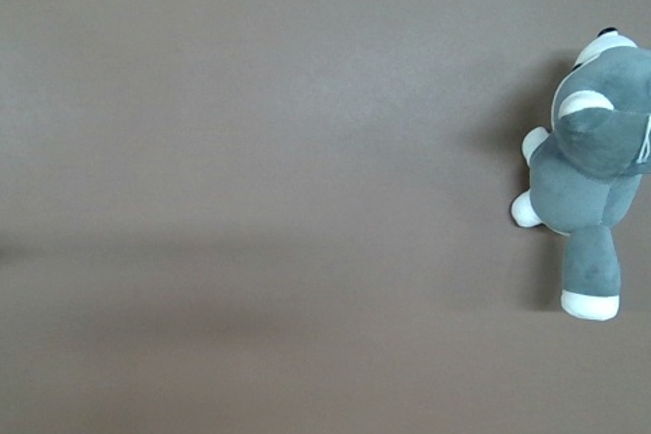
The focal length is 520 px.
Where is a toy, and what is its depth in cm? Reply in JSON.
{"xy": [626, 105], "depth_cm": 43.9}
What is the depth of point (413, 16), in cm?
57.0
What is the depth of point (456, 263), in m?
0.625
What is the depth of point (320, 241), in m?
0.632
